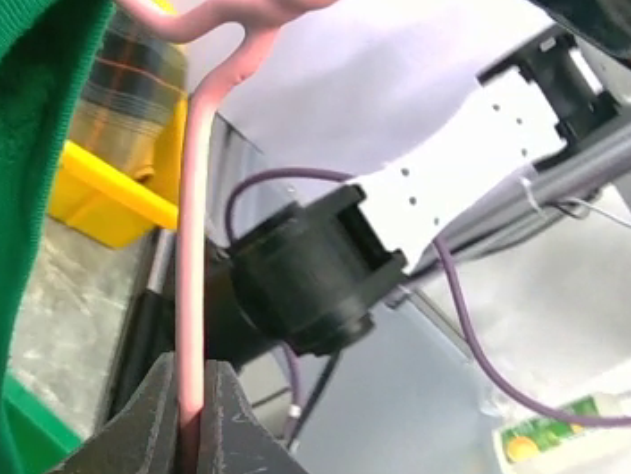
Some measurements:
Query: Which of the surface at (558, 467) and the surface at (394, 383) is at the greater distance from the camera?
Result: The surface at (558, 467) is more distant.
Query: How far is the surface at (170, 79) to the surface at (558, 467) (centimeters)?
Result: About 62.6 cm apart.
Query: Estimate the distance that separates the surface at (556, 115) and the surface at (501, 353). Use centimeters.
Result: That's roughly 57.9 cm.
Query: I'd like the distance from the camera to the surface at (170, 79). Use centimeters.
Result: Looks like 48.5 cm.
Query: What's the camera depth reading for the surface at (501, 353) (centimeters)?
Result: 103.1 cm.
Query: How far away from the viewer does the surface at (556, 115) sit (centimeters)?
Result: Estimated at 51.8 cm.
